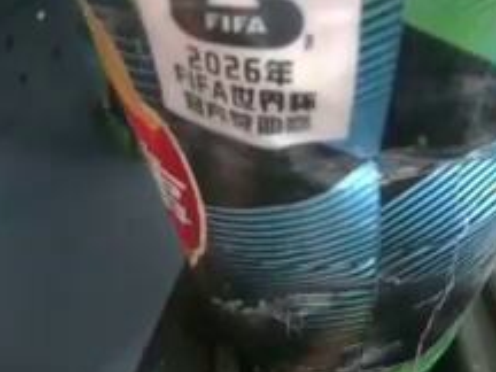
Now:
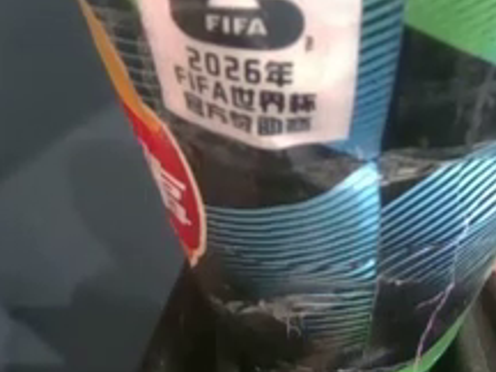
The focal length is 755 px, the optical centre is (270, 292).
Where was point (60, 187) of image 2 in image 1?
out of view
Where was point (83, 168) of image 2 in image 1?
out of view
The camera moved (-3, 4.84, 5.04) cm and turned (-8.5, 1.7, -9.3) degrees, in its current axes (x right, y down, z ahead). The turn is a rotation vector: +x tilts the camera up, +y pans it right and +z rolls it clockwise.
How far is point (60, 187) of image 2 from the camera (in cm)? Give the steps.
Same point in image 1: out of view, so can't triangulate
Depth ≈ 26.4 cm
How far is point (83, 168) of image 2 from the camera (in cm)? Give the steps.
Same point in image 1: out of view, so can't triangulate
Depth ≈ 26.7 cm
